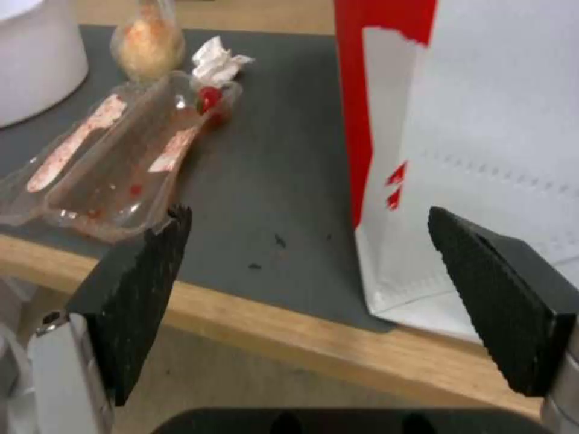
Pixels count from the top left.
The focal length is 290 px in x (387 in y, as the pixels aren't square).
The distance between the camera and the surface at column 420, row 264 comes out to 16.9 cm.
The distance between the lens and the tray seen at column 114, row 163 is 29.7 cm.
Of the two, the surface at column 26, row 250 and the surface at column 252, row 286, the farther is the surface at column 26, row 250.
